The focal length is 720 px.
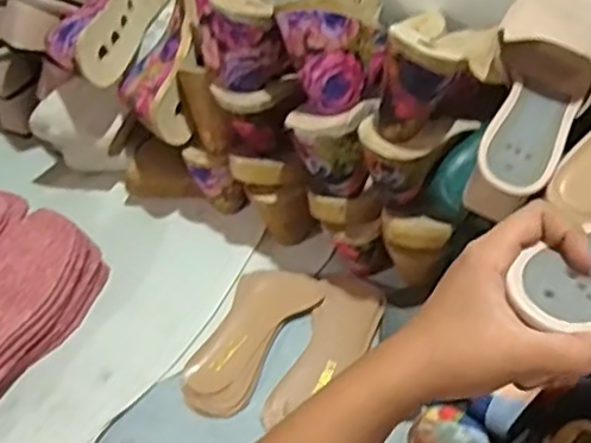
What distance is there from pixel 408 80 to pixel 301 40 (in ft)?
0.32

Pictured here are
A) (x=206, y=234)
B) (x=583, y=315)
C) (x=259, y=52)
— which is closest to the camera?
(x=583, y=315)

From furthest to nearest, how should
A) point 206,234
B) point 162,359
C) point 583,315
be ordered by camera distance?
1. point 206,234
2. point 162,359
3. point 583,315

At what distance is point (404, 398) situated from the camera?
35.0 cm

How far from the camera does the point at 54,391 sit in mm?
674

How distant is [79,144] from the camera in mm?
777

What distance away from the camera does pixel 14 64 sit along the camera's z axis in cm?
82.3

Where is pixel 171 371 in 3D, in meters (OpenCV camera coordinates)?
(-0.116, 0.141, 0.677)

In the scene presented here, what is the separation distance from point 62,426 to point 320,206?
306mm

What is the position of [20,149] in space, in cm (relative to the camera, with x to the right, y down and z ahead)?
(-33.8, -8.9, 89.1)

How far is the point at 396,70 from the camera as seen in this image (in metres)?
0.53

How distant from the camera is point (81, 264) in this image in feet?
2.35

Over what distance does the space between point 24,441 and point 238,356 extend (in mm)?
203

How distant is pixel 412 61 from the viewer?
0.52m

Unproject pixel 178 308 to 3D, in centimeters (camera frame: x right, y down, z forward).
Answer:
(-11.6, 8.7, 72.1)

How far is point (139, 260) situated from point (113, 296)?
0.167 ft

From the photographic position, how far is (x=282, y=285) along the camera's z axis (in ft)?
2.34

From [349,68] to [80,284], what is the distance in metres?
0.34

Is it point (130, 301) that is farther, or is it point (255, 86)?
point (130, 301)

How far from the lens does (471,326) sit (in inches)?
13.61

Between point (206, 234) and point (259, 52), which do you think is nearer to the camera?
point (259, 52)

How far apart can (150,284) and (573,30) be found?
465mm

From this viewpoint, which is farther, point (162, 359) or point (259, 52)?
point (162, 359)
